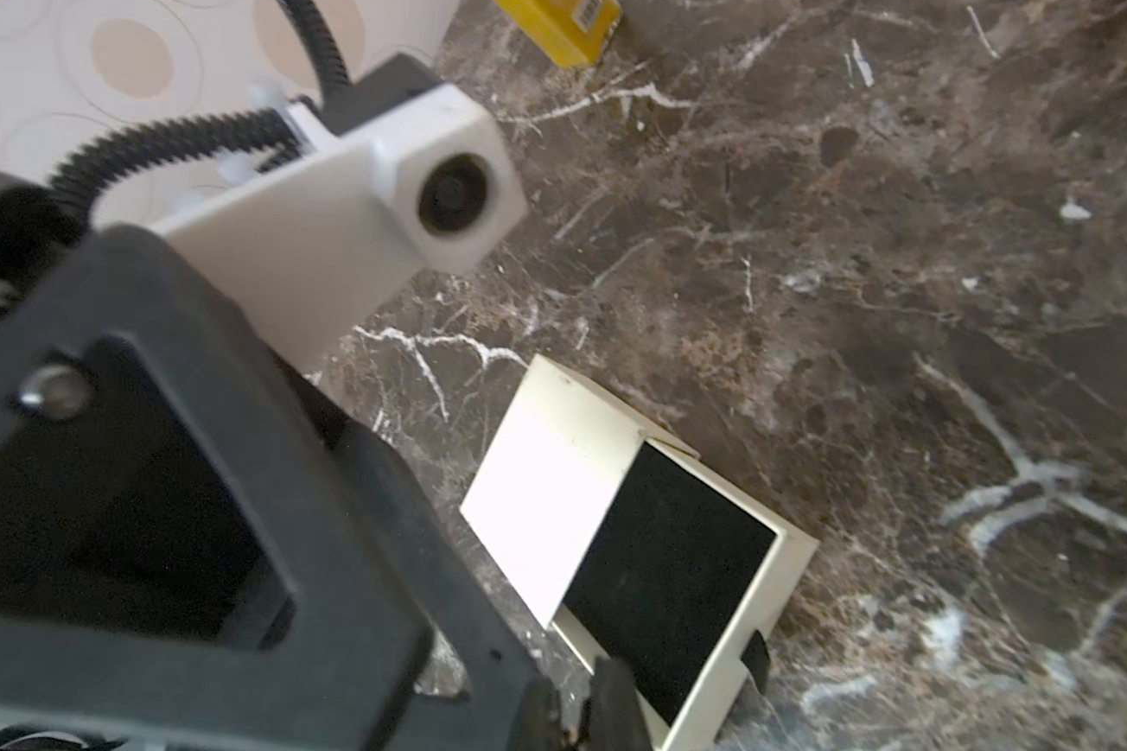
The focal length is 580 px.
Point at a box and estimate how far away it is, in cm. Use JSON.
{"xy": [643, 556], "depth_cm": 20.7}
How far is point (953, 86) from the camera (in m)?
0.209
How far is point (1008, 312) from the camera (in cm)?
17.6
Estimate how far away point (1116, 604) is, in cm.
14.1
